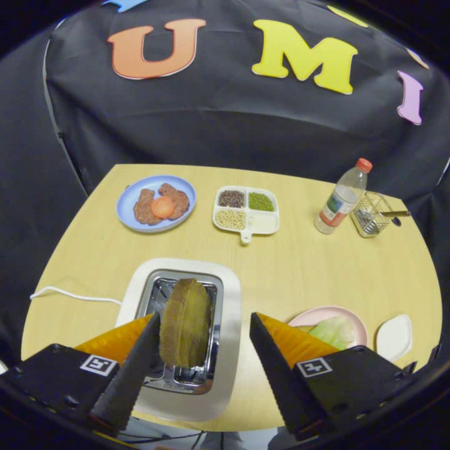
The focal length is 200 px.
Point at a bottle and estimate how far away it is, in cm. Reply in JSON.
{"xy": [349, 189], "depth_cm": 35.2}
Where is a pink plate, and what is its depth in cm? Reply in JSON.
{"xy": [313, 316], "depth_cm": 30.7}
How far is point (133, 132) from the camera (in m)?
0.59
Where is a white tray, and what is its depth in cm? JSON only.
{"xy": [260, 219], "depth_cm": 46.9}
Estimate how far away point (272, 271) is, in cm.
39.4
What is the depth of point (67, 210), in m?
0.71
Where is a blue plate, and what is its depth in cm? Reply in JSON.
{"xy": [149, 183], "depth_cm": 52.9}
